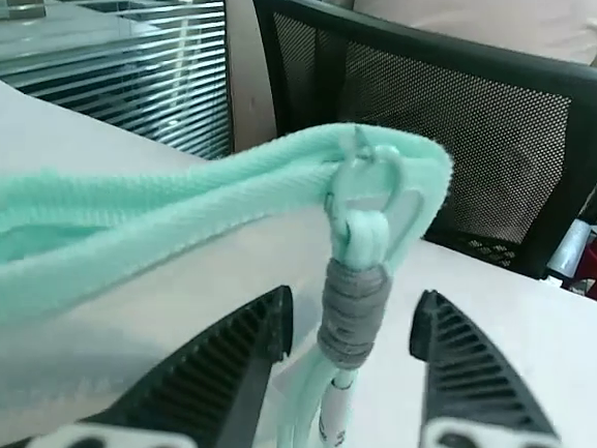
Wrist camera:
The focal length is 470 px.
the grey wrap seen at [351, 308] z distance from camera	12 centimetres.
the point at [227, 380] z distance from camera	10 centimetres.
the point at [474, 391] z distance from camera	9 centimetres.
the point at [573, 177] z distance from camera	48 centimetres.
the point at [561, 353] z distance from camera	37 centimetres.
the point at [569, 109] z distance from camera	44 centimetres.
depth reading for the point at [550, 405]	32 centimetres.
